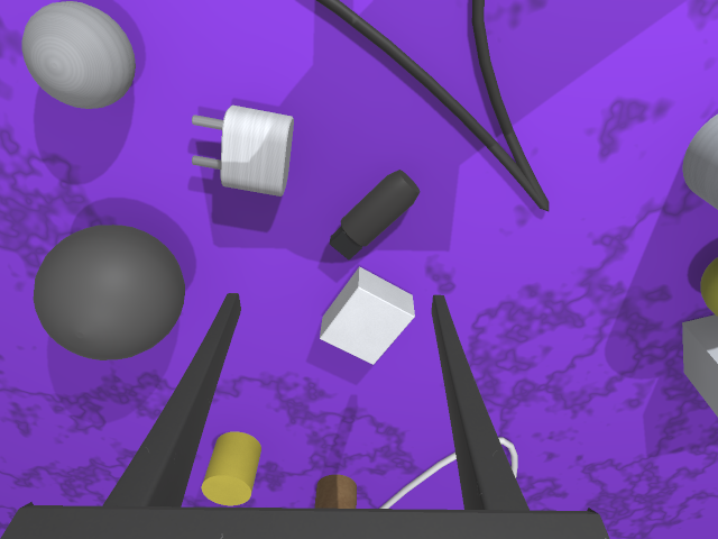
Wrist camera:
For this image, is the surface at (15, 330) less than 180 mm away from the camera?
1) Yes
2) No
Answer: 2
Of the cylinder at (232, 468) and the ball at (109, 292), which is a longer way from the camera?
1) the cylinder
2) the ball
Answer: 1
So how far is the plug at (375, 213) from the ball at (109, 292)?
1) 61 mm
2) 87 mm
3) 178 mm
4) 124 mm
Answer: 4
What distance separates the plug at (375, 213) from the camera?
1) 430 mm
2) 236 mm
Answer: 2
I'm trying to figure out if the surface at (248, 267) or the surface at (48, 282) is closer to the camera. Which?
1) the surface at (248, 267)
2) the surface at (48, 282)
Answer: 2
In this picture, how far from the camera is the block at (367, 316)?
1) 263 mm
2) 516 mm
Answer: 1
